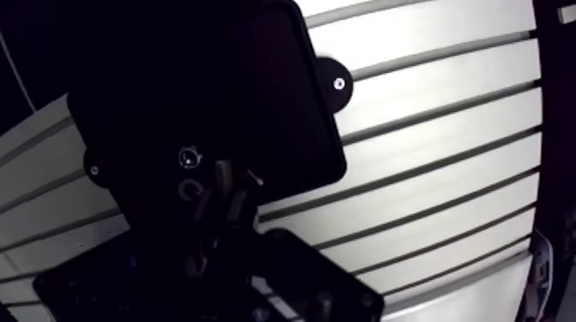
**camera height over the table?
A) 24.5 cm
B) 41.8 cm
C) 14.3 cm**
A

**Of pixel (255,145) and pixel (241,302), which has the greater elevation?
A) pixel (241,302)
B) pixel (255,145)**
A

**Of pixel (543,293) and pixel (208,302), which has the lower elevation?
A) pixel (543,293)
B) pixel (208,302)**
A

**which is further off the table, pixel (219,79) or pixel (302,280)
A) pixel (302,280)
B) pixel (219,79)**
A

